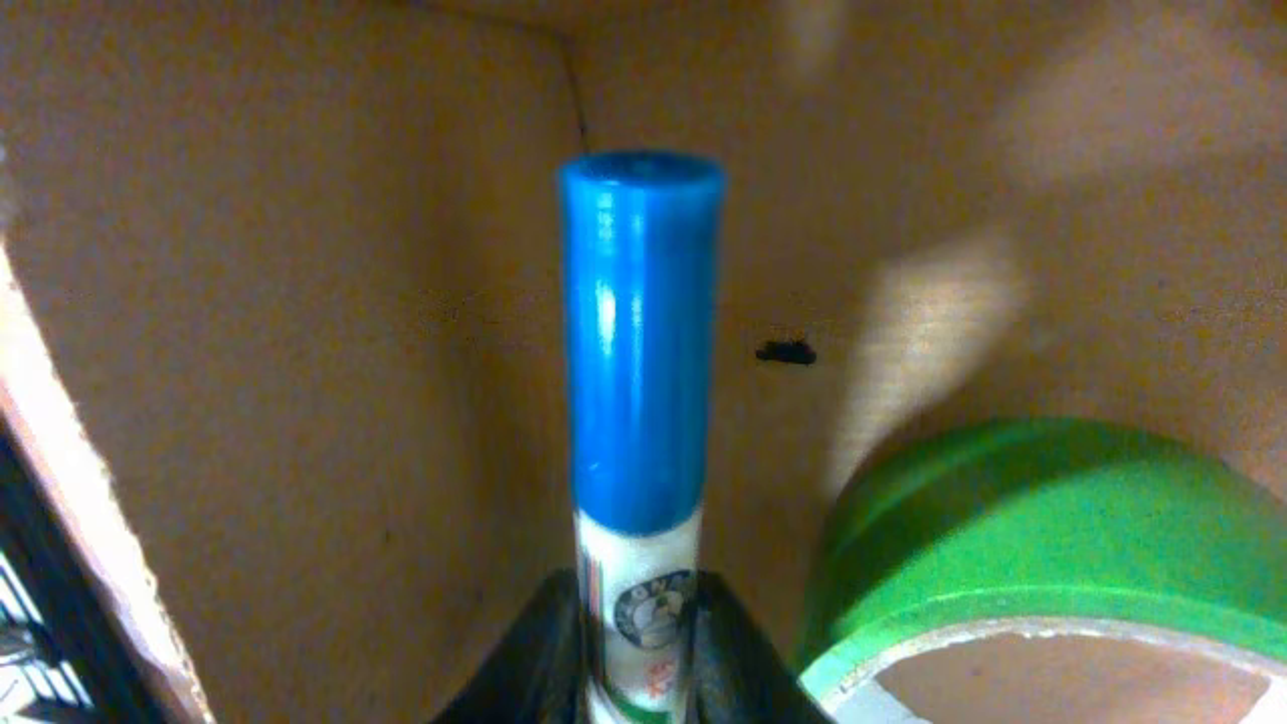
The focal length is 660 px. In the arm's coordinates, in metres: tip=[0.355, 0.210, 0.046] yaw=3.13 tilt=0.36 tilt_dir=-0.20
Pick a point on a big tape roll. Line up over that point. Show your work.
Big tape roll: at (1038, 525)
Where the gripper would land: (636, 599)
Gap right in the picture ≈ 0.054 m
Gap up in the picture ≈ 0.011 m
Picture right, in the arm's axes = (cos(yaw), sin(yaw)) = (cos(3.13), sin(3.13)) = (-1.000, 0.012)
Picture up, in the arm's axes = (-sin(yaw), cos(yaw)) = (-0.012, -1.000)
Move = gap right · picture right + gap up · picture up = 0.054 · (-1.000, 0.012) + 0.011 · (-0.012, -1.000) = (-0.054, -0.010) m
New position = tip + move = (0.355, 0.210) + (-0.054, -0.010) = (0.301, 0.200) m
Distance to move = √((-0.054)² + (-0.010)²) = 0.055 m
Already lined up (within 0.02 m)? 0.055 ≥ 0.02, so no
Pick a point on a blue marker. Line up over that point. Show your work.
Blue marker: at (640, 194)
Where the gripper would land: (636, 599)
Gap right in the picture ≈ 0.005 m
Gap up in the picture ≈ 0.059 m
Picture right, in the arm's axes = (cos(yaw), sin(yaw)) = (cos(3.13), sin(3.13)) = (-1.000, 0.012)
Picture up, in the arm's axes = (-sin(yaw), cos(yaw)) = (-0.012, -1.000)
Move = gap right · picture right + gap up · picture up = 0.005 · (-1.000, 0.012) + 0.059 · (-0.012, -1.000) = (-0.006, -0.059) m
New position = tip + move = (0.355, 0.210) + (-0.006, -0.059) = (0.349, 0.151) m
Distance to move = √((-0.006)² + (-0.059)²) = 0.059 m
Already lined up (within 0.02 m)? 0.059 ≥ 0.02, so no
